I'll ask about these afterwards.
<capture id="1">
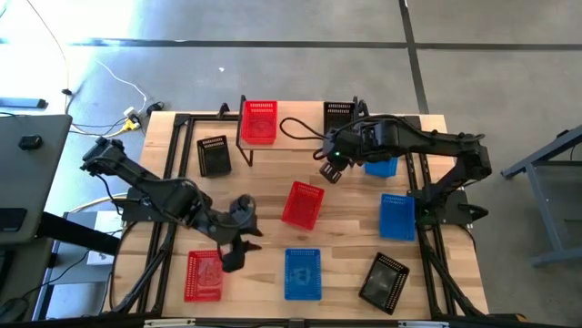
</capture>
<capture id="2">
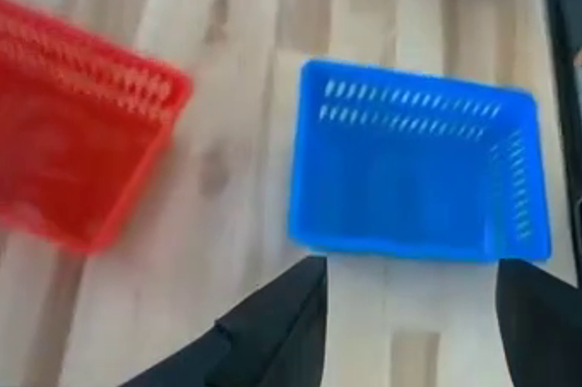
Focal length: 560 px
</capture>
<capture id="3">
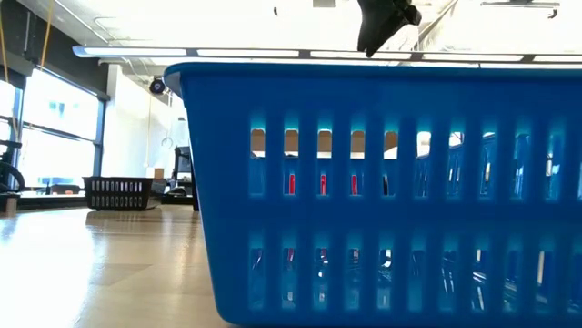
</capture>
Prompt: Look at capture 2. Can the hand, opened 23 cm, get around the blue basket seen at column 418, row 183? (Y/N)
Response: Y

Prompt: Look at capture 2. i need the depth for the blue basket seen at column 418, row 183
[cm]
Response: about 39.1 cm

